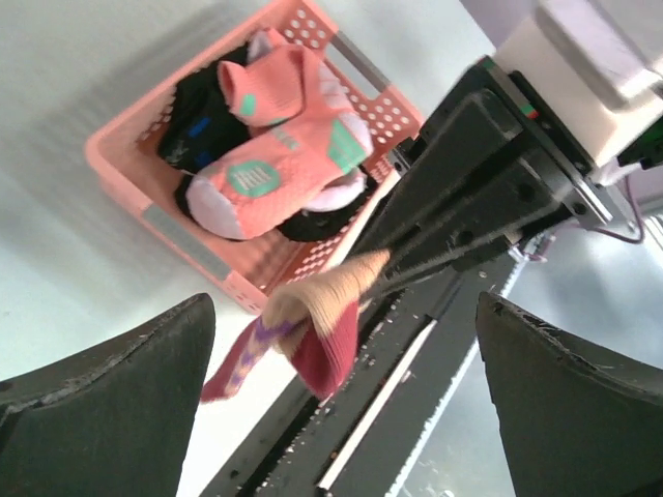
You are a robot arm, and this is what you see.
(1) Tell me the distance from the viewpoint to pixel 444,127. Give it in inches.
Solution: Approximately 6.8 in
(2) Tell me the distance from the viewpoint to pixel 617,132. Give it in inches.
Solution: Approximately 6.1 in
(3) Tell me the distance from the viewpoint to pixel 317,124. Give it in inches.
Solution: Approximately 18.0 in
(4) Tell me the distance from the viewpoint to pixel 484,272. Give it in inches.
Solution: Approximately 23.8 in
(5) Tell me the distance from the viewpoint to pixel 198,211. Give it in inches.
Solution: Approximately 16.1 in
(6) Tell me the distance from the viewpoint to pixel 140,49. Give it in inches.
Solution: Approximately 18.2 in
